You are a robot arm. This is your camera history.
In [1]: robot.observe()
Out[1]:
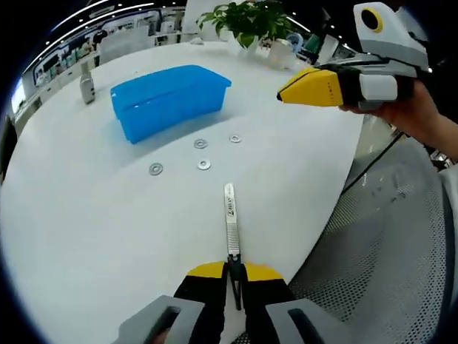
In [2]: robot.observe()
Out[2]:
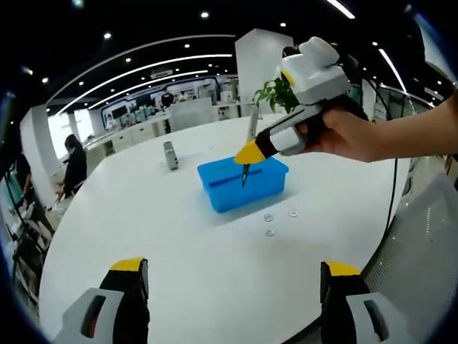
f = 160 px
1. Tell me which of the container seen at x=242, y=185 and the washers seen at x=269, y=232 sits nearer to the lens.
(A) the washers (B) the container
A
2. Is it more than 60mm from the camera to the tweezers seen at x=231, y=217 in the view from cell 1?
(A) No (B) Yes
B
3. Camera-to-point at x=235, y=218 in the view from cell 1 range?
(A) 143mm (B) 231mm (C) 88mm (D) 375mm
A
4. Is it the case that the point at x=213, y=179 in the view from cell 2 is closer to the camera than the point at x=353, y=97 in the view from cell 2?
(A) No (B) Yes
B
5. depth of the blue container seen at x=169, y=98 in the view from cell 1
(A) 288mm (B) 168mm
B
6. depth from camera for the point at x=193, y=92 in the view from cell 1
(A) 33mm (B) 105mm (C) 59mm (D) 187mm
D
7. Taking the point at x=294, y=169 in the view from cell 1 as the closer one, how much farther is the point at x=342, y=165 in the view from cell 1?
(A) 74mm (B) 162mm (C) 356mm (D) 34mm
D
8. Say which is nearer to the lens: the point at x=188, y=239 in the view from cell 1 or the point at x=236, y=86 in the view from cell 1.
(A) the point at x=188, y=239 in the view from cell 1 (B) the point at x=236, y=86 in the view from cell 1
A
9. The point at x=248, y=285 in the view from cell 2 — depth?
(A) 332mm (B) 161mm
B
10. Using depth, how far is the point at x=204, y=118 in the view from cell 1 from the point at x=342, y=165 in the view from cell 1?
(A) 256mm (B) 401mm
A
